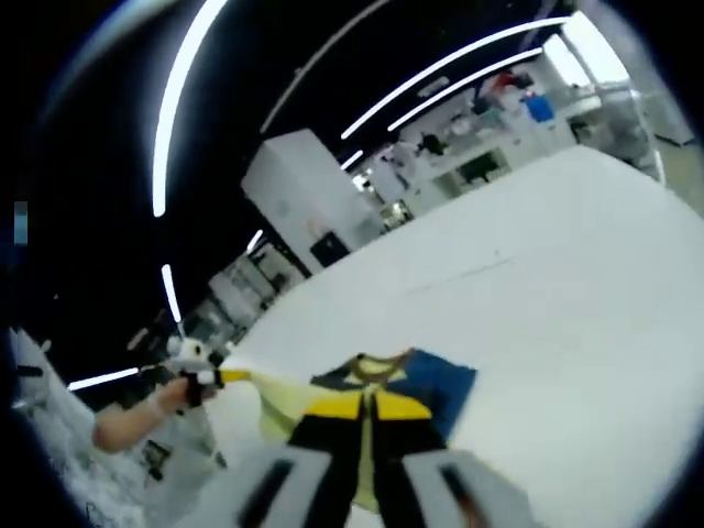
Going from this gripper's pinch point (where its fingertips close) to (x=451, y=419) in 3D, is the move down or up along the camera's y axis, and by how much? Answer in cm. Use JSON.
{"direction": "down", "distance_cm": 9.8}

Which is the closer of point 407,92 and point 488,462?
point 488,462

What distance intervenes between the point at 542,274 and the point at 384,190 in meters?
2.350

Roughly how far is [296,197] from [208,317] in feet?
14.497

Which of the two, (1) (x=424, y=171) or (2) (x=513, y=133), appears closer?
(2) (x=513, y=133)

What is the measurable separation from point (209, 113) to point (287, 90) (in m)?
1.027

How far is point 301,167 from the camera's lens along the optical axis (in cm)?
270.7

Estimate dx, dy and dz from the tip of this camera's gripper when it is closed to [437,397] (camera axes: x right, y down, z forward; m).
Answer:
(0.082, 0.087, 0.125)

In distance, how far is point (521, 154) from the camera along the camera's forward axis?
58.74 inches

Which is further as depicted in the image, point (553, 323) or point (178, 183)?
point (178, 183)

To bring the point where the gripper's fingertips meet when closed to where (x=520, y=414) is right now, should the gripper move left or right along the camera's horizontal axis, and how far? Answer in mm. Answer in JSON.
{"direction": "right", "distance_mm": 151}

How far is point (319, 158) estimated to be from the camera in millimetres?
2978

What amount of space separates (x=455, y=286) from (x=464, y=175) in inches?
118.37

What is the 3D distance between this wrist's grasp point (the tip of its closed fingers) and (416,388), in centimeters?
19.1

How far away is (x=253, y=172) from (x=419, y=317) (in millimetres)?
3354

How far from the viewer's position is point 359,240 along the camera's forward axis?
2998 mm

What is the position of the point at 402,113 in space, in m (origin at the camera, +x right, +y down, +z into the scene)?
(1.067, -4.581, 4.949)

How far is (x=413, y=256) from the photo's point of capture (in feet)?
2.354

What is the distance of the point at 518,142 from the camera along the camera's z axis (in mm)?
1445

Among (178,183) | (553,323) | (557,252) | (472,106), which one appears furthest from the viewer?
(472,106)

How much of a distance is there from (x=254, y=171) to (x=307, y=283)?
2.319m

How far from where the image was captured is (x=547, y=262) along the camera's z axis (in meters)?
0.294

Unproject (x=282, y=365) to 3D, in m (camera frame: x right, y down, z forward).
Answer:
(-0.263, 0.271, 0.691)

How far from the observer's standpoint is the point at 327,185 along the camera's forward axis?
292.8 centimetres

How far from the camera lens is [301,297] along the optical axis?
1.356 m

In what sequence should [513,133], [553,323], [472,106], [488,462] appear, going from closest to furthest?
1. [488,462]
2. [553,323]
3. [513,133]
4. [472,106]

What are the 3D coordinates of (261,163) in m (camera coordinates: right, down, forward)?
(-1.400, -1.660, 2.663)
